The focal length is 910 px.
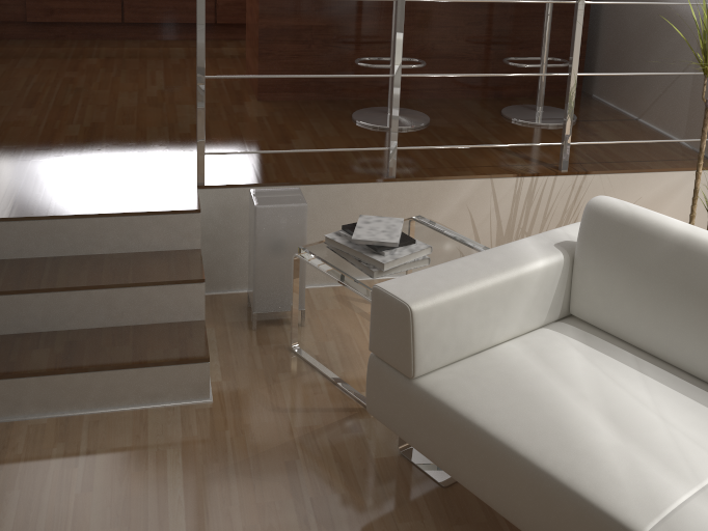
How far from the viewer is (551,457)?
7.00 feet

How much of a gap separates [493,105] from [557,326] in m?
2.35

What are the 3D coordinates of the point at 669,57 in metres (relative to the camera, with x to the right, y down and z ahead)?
(1.54, -1.00, 4.30)

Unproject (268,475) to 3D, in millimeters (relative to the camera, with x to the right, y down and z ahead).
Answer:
(-236, 571, 2680)

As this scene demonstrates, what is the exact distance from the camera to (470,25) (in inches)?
187

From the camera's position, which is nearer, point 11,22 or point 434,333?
point 434,333

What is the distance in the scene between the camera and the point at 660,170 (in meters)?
3.90

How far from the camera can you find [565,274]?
8.87 ft

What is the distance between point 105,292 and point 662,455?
5.86ft

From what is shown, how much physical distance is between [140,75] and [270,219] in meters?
2.27

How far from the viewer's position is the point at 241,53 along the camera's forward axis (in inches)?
228

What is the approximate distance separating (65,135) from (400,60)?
1562 mm

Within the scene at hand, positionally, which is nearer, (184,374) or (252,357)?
(184,374)

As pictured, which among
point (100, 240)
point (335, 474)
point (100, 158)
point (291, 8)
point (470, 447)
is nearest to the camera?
point (470, 447)

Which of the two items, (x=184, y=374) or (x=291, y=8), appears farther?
(x=291, y=8)

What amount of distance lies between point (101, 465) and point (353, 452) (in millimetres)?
708

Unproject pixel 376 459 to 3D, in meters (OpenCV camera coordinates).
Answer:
(0.07, 0.55, 2.76)

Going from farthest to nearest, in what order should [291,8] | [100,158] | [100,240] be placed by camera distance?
[291,8], [100,158], [100,240]

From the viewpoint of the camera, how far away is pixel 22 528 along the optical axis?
8.08ft

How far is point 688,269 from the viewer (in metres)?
2.42

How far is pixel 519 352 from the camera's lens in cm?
254

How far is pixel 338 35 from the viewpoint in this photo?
15.2 ft

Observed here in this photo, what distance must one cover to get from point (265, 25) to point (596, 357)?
8.93ft
